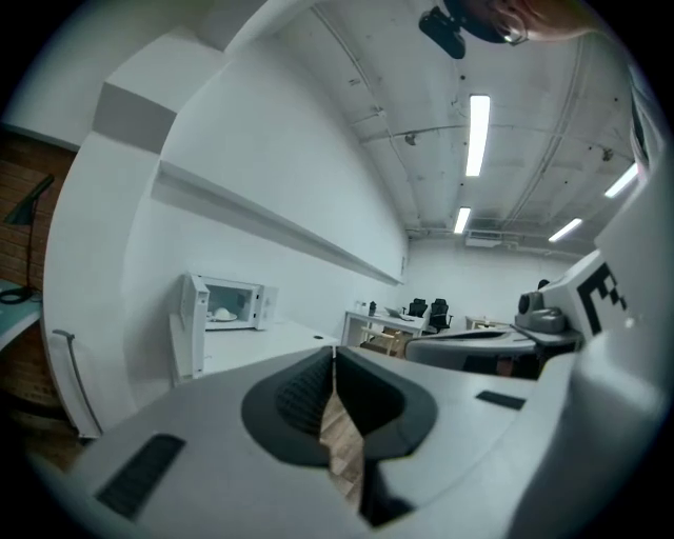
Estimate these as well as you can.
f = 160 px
Query: Say whether pixel column 424, row 158 is located less than 1.1 m from the camera that shot this. Answer in JSON.
Result: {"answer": false}
Query: Please compare pixel column 429, row 154 and pixel column 390, row 175 and say which is nearer to the camera. Answer in JSON.
Result: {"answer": "pixel column 429, row 154"}
Query: Less than 4 m from the camera: is that where pixel column 385, row 158 is? Answer in JSON.
Result: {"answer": true}
